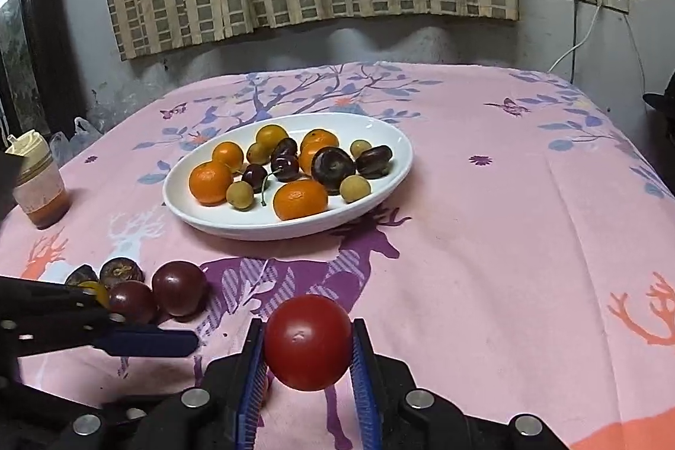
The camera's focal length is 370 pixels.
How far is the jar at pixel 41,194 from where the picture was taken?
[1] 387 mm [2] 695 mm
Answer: 1
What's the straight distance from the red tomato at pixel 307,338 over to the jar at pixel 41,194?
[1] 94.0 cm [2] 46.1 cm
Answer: 2
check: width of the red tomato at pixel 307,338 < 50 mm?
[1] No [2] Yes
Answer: 2
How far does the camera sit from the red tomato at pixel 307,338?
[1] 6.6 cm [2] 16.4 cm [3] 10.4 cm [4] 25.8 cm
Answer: 3
